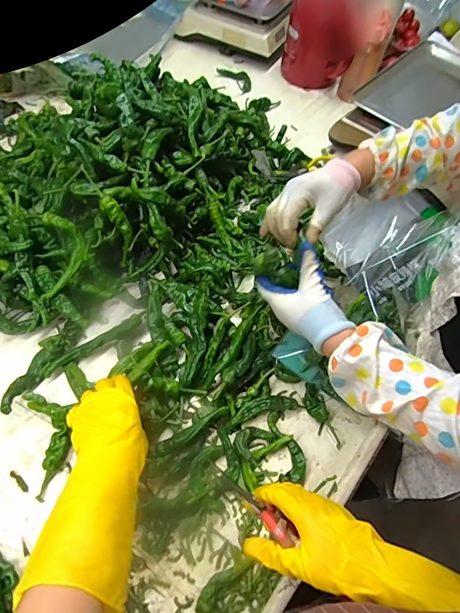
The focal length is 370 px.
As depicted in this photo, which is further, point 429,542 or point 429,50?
point 429,542

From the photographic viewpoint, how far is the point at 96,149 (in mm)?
526

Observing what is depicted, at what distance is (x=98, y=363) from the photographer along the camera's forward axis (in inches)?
23.18

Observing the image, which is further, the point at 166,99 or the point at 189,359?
the point at 166,99

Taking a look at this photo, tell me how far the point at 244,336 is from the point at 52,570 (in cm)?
37.1

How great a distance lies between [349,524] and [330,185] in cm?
39.9

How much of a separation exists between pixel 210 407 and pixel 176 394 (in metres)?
0.055

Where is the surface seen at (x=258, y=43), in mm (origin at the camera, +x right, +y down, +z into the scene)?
(75, -695, 997)

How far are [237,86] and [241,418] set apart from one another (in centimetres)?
84.5

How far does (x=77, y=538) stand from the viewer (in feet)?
1.029

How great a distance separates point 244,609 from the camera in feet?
1.471

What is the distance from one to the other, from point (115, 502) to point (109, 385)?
0.517 ft

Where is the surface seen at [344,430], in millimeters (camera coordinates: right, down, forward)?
(168, 184, 565)

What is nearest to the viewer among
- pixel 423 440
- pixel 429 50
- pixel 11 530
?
pixel 423 440

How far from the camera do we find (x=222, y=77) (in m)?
0.999

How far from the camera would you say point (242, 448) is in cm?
51.9

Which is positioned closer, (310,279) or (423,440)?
(423,440)

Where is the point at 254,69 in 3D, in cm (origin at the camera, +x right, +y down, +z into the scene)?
(6.7, -65.5, 104.2)

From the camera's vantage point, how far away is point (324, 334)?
459 mm

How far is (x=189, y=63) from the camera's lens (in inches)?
40.80

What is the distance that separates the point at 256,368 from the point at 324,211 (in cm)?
24.3

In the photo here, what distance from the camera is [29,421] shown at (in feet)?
1.751

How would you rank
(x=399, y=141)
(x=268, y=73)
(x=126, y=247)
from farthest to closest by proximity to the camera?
1. (x=268, y=73)
2. (x=126, y=247)
3. (x=399, y=141)
